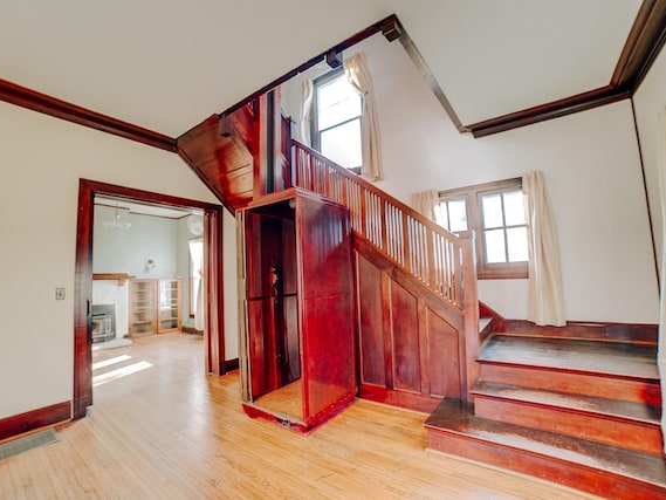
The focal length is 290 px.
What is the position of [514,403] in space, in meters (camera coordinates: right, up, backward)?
(1.36, -1.15, -2.24)

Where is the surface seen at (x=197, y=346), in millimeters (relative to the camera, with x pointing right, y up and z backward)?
(-2848, -2004, -6105)

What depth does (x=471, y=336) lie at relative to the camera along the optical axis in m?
2.60

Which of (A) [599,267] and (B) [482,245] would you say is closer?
(A) [599,267]

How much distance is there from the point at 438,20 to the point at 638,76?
2.07m

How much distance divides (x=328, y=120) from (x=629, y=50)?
4.17 metres

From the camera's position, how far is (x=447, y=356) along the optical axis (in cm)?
272

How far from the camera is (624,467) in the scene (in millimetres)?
1722

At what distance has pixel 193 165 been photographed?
3.86m

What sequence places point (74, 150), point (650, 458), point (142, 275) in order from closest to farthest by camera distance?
point (650, 458) < point (74, 150) < point (142, 275)

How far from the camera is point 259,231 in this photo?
3.26m

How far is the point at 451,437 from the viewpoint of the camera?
2.14 meters

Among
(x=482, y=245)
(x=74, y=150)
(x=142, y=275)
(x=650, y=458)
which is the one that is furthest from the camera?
(x=142, y=275)

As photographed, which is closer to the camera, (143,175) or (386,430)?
(386,430)

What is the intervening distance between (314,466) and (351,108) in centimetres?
524

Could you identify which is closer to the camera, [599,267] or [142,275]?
[599,267]

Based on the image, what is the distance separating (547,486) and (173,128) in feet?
15.0

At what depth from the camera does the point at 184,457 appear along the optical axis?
7.17ft

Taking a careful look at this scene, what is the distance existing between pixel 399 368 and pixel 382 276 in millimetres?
919

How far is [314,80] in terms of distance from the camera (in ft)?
19.1

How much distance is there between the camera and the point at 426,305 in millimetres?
2823

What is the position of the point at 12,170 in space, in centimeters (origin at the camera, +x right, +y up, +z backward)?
(-288, 71, -259)

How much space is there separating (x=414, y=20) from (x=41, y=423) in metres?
4.59
